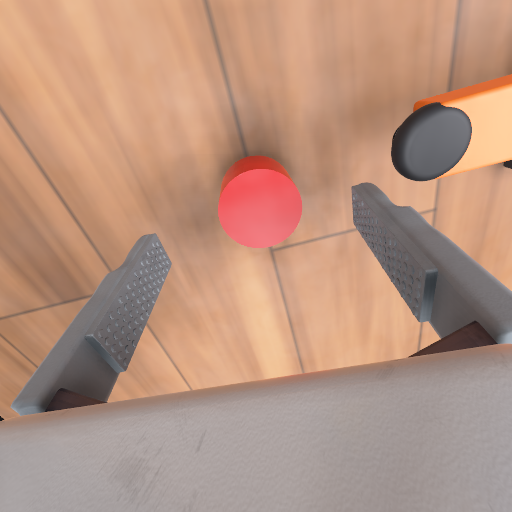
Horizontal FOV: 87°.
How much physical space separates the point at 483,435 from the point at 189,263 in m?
0.186

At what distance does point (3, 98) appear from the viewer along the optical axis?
5.52 inches

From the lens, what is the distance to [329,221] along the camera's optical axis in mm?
190

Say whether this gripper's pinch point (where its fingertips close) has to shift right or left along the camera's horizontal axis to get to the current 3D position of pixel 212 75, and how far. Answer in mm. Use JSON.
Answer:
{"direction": "left", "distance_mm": 22}

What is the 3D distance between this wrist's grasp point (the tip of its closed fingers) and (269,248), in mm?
56

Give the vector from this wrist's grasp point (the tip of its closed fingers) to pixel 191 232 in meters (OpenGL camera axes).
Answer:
(-0.044, 0.002, -0.043)

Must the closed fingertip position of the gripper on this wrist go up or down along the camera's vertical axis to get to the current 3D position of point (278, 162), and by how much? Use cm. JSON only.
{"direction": "up", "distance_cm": 4.0}

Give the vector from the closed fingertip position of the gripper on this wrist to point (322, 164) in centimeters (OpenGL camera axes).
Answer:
(4.3, 4.3, -2.3)

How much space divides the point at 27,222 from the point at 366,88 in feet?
0.737

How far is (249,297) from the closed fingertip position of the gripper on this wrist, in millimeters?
92

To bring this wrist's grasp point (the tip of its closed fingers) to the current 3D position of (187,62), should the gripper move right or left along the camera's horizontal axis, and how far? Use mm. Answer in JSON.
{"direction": "left", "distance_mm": 34}

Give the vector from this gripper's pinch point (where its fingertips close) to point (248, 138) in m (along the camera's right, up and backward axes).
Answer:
(-0.003, 0.054, -0.013)

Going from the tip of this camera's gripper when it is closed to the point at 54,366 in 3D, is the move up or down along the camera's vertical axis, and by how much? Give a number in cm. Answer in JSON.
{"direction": "down", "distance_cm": 4.8}

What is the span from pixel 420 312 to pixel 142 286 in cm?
11.1

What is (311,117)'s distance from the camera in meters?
0.154

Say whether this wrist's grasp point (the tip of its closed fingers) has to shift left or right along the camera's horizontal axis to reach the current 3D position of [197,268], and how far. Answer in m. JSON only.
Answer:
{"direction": "left", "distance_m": 0.043}

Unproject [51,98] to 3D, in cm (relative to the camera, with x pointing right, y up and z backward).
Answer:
(-10.8, 8.3, -14.1)

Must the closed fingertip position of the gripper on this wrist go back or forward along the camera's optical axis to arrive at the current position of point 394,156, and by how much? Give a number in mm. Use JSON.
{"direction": "back", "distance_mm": 42}

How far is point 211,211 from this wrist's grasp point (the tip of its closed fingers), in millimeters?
48

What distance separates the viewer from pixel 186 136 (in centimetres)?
15.5
